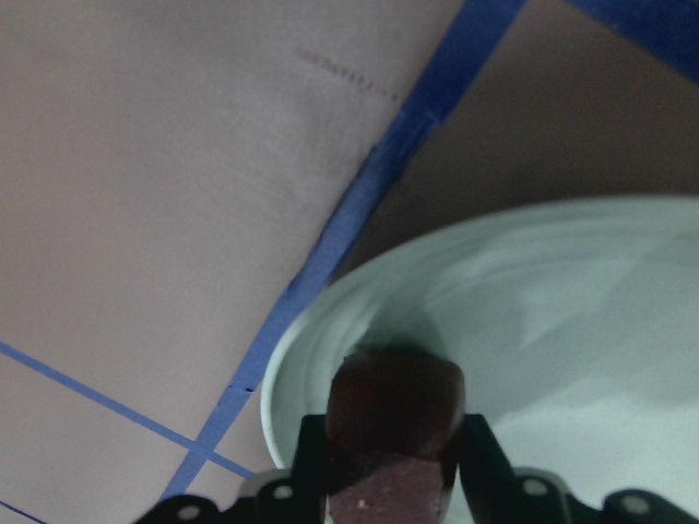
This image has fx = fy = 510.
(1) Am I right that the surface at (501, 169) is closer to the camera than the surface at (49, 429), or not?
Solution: Yes.
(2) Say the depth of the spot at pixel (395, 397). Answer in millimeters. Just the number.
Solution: 130
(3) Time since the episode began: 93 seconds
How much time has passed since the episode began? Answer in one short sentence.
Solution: 93 seconds have passed since the episode began.
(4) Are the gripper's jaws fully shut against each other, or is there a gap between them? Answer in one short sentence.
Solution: There is a gap between the jaws, so they are not fully shut.
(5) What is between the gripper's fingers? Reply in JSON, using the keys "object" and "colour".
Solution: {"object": "small blocky item", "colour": "dark reddish brown"}
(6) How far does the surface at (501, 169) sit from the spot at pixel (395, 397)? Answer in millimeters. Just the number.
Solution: 62
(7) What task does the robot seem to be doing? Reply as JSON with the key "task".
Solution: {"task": "picking up an item from a dish or putting it in"}
